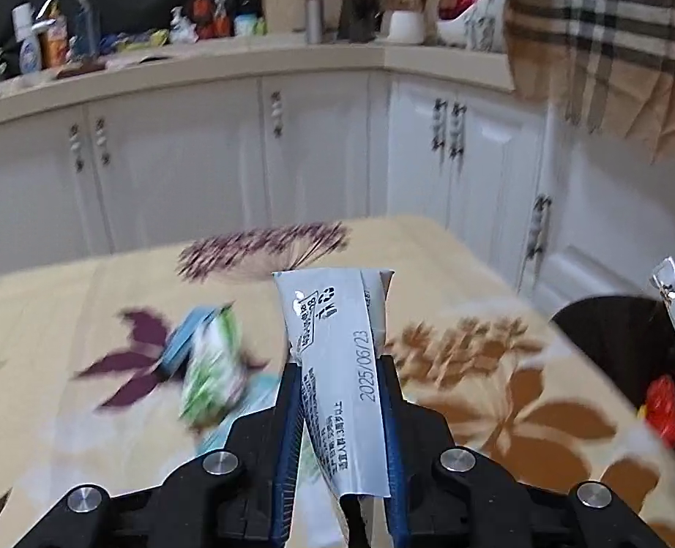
[INFO] proximity winner the white tube located at (335, 353) vs the spot at (356, 494): spot at (356, 494)
[INFO] proximity winner the spot at (669, 140) vs the spot at (127, 346): spot at (127, 346)
[INFO] proximity winner the spot at (199, 197) vs the spot at (174, 539): spot at (174, 539)
